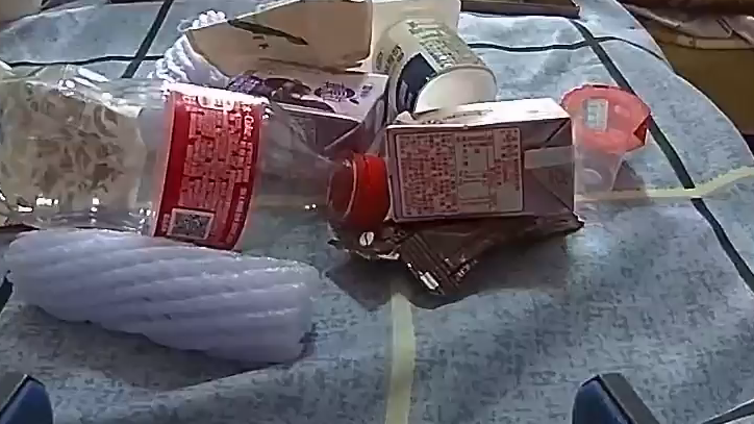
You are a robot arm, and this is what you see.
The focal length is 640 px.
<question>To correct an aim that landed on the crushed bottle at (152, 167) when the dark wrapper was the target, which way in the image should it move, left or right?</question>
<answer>right</answer>
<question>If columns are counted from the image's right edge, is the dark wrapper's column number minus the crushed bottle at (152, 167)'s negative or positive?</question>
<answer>negative</answer>
